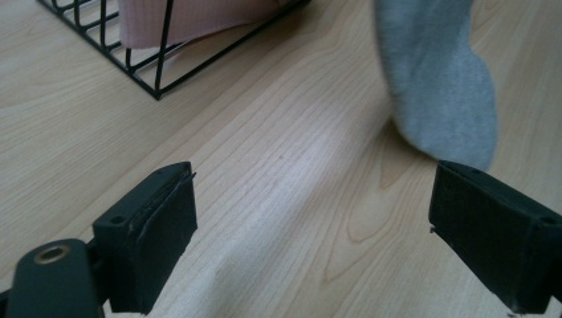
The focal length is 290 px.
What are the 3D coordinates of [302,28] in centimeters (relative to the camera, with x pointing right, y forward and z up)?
(1.9, 26.2, 11.9)

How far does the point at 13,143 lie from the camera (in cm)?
17.7

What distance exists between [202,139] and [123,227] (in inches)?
5.37

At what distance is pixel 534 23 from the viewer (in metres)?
0.308

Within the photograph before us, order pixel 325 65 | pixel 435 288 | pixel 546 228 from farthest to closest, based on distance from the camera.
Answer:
pixel 325 65 → pixel 435 288 → pixel 546 228

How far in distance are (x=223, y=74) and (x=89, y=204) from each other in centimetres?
12.7

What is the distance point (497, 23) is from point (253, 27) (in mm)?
259

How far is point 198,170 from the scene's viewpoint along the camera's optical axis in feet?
0.595

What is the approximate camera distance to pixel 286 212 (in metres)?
0.174

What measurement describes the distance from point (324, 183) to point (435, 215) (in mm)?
96

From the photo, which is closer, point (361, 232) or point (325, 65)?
point (361, 232)

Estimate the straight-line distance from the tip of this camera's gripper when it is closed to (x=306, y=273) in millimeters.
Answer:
71

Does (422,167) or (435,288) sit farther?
(422,167)

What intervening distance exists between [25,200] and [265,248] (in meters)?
0.138

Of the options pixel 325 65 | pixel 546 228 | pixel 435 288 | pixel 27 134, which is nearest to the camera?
pixel 546 228

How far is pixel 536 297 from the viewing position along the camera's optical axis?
6.2 cm

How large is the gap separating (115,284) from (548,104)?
0.333 meters

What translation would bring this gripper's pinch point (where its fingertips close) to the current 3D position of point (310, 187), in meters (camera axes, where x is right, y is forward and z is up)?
(0.009, 0.070, -0.011)

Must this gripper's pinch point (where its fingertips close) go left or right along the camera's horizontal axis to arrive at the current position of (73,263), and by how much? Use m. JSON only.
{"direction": "left", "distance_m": 0.050}

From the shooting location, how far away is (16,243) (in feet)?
0.492

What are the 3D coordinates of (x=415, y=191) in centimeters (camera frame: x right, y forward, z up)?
(8.9, 19.0, -2.1)

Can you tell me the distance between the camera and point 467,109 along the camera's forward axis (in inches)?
8.78

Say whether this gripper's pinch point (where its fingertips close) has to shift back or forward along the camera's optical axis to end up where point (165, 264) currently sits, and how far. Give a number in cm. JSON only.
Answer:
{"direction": "back", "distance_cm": 3.8}

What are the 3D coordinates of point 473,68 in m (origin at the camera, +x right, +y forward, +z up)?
(0.167, 0.247, 0.079)

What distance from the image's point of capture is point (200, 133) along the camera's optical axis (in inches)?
7.67

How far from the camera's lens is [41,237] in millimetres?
152
